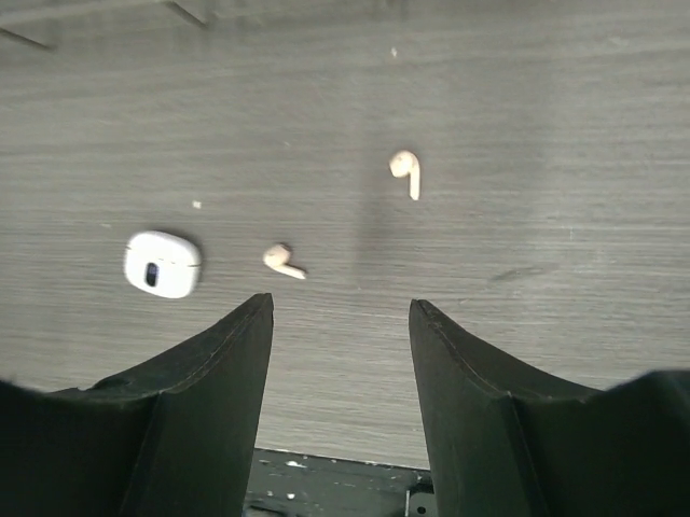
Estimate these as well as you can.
Estimate how far the table located at 539,108 lies from pixel 98,141 in the physical scene.
0.313 m.
which is deeper pixel 46,276 or pixel 481,261
Pixel 46,276.
how far between pixel 521,33 and pixel 316,180
0.156 m.
Please give distance of pixel 406,265 from pixel 481,261.
0.049 m.
i need the depth for the table located at 539,108
0.258 m.
